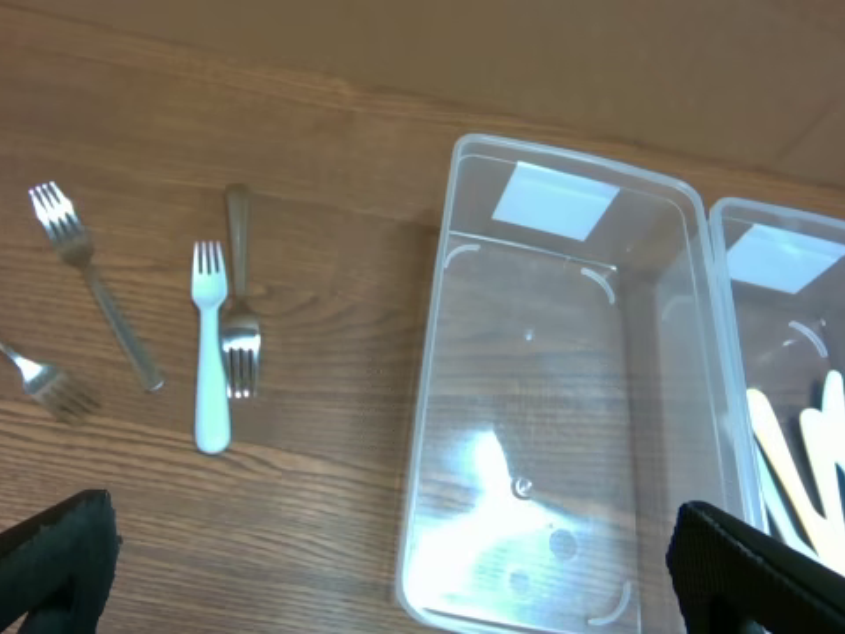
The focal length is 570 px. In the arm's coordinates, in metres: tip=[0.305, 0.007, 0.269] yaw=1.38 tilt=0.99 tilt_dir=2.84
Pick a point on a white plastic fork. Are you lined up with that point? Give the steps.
White plastic fork: pixel (208, 270)
Where the gripper would land if lowered vertically: (313, 613)
Offset right in the picture ≈ -0.096 m
Offset up in the picture ≈ 0.226 m
Picture right, in the arm's axes = (cos(yaw), sin(yaw)) = (cos(1.38), sin(1.38)) = (0.190, 0.982)
Picture up, in the arm's axes = (-sin(yaw), cos(yaw)) = (-0.982, 0.190)
Move = offset right × picture right + offset up × picture up = -0.096 × (0.190, 0.982) + 0.226 × (-0.982, 0.190) = (-0.240, -0.051) m
New position = tip + move = (0.305, 0.007) + (-0.240, -0.051) = (0.065, -0.044) m
Distance to move = √((-0.240)² + (-0.051)²) = 0.245 m
Lined up (within 0.02 m)? 0.245 ≥ 0.02, so no
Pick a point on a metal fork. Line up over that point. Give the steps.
Metal fork: pixel (55, 213)
Where the gripper would land if lowered vertically: (313, 613)
Offset right in the picture ≈ -0.212 m
Offset up in the picture ≈ 0.259 m
Picture right, in the arm's axes = (cos(yaw), sin(yaw)) = (cos(1.38), sin(1.38)) = (0.190, 0.982)
Picture up, in the arm's axes = (-sin(yaw), cos(yaw)) = (-0.982, 0.190)
Move = offset right × picture right + offset up × picture up = -0.212 × (0.190, 0.982) + 0.259 × (-0.982, 0.190) = (-0.295, -0.159) m
New position = tip + move = (0.305, 0.007) + (-0.295, -0.159) = (0.010, -0.152) m
Distance to move = √((-0.295)² + (-0.159)²) = 0.335 m
Lined up before the move (within 0.02 m)? 0.335 ≥ 0.02, so no
